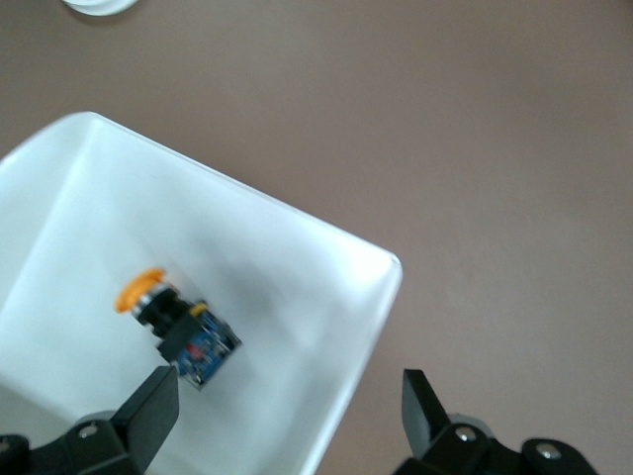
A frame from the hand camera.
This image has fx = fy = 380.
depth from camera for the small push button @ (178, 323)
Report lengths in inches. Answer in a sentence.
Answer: The camera is separated from the small push button @ (178, 323) by 9.9 in.
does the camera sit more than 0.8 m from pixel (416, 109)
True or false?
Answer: false
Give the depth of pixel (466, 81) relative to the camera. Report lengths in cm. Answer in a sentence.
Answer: From where the picture was taken, pixel (466, 81) is about 45.5 cm away.
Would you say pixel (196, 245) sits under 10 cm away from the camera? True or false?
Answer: false
